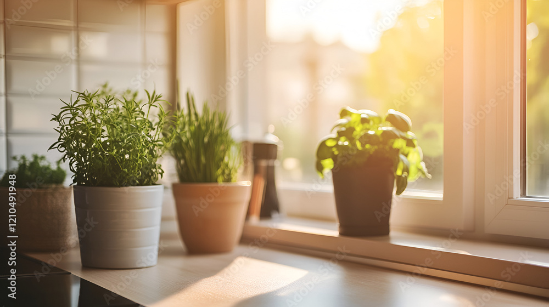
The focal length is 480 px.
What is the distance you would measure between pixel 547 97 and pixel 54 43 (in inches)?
43.5

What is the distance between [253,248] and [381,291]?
0.50 m

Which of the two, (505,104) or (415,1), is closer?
(505,104)

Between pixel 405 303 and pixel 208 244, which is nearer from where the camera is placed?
pixel 405 303

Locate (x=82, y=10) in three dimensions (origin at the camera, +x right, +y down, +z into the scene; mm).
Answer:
(-483, -360, 1217)

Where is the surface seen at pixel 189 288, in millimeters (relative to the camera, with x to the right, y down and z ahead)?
(-149, 235, 845)

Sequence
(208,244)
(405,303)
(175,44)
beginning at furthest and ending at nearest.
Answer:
(175,44)
(208,244)
(405,303)

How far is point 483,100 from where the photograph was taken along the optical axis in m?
1.01

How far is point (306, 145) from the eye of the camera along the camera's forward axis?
4.96ft

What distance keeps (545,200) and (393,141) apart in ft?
1.01

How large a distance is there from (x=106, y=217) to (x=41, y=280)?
0.16 meters

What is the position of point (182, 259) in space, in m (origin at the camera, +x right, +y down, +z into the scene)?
(-0.21, 0.24, 1.10)

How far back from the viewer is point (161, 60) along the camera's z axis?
4.56 feet

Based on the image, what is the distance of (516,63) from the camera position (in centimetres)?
96

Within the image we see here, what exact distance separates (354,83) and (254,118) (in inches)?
14.7

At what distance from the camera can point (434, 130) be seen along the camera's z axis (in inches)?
45.3

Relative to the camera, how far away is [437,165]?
114cm

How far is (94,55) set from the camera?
4.10 feet

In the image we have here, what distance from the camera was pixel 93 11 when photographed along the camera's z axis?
1236 mm

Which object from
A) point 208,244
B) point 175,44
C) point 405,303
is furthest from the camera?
point 175,44

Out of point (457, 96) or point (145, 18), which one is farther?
point (145, 18)

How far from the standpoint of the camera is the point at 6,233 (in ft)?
3.58

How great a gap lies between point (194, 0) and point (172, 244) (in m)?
0.70
